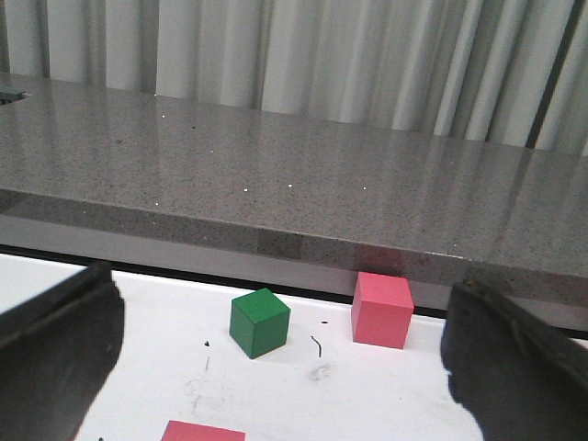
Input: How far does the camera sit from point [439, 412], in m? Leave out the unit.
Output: 0.456
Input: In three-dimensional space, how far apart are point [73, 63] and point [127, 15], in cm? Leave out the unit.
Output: 20.6
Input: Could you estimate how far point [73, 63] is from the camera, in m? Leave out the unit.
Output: 1.177
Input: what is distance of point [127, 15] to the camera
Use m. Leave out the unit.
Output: 1.106
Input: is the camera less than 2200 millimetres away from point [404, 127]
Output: yep
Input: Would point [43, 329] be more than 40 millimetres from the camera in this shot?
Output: yep
